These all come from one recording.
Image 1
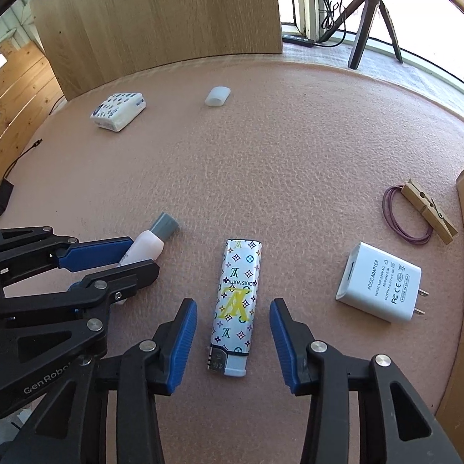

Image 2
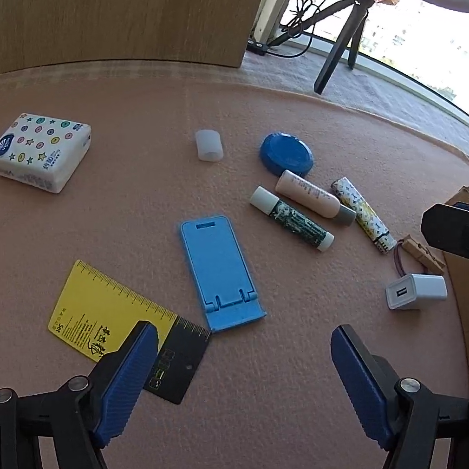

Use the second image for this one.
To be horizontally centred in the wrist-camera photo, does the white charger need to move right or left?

left

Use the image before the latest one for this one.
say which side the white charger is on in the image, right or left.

right

